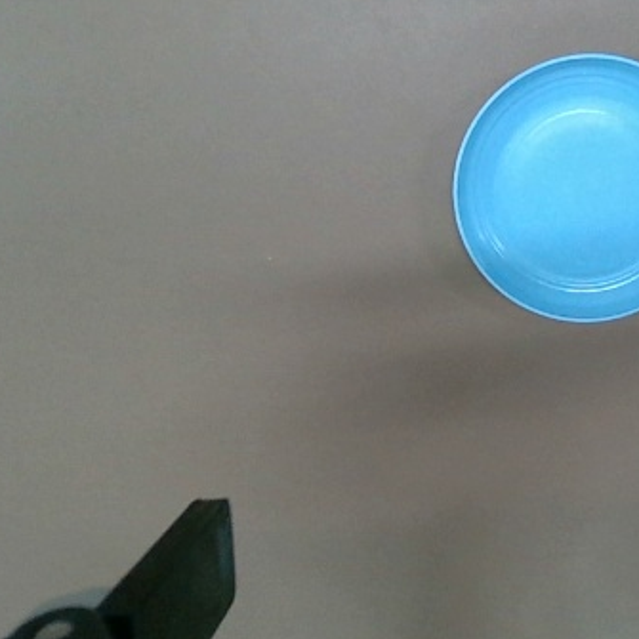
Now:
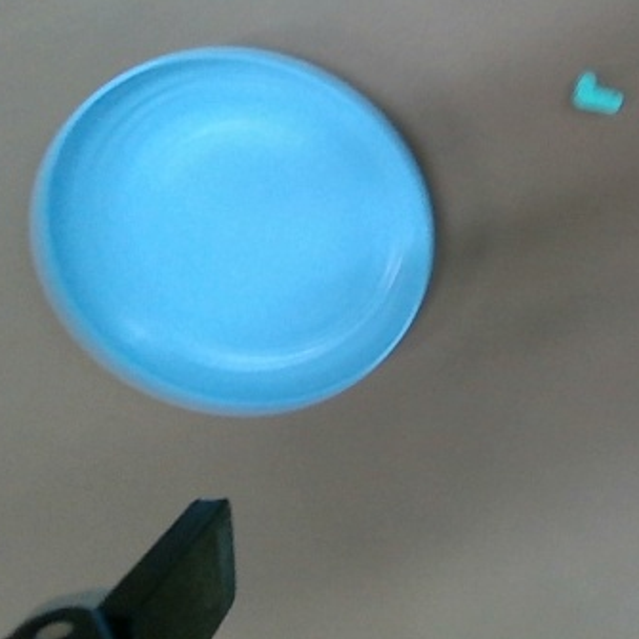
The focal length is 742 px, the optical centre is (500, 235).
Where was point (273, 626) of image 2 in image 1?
[475, 505]
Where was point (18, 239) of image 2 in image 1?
[424, 148]
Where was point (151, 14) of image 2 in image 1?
[575, 24]
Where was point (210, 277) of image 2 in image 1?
[545, 212]
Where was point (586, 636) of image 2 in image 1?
out of view
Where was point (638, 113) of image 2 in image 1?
out of view
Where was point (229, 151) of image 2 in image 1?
[593, 128]
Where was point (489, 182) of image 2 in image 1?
out of view
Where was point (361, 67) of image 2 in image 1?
out of view
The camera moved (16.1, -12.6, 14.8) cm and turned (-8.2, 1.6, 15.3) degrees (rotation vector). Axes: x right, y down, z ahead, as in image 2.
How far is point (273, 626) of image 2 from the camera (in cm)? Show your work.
In image 1: (475, 505)
Lens distortion: small
Without the rotation = (475, 505) rotated by (8.2, -1.6, -15.3) degrees = (511, 391)
Shift in x = 511 - 273 = 238 px
Pixels from centre = 511 - 500 = 11 px
Depth = (focal length * move right - pixels from centre * move ahead) / shift = (742 * 16.1 - 11 * 14.8) / 238 = (11946.2 - 162.8) / 238 = 11783.4 / 238 = 49.5 cm
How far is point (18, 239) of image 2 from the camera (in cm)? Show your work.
In image 1: (424, 148)
Lens distortion: small
Without the rotation = (424, 148) rotated by (8.2, -1.6, -15.3) degrees = (366, 65)
Shift in x = 366 - 18 = 348 px
Pixels from centre = 366 - 500 = -134 px
Depth = (focal length * move right - pixels from centre * move ahead) / shift = (742 * 16.1 - (-134) * 14.8) / 348 = (11946.2 - (-1983.2)) / 348 = 13929.4 / 348 = 40.0 cm
